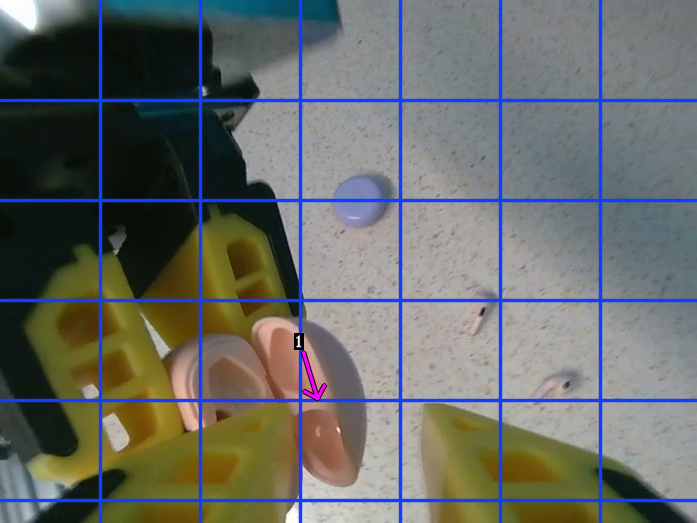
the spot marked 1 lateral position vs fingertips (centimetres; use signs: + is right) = -0.9
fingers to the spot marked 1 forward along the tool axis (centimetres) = 0.9
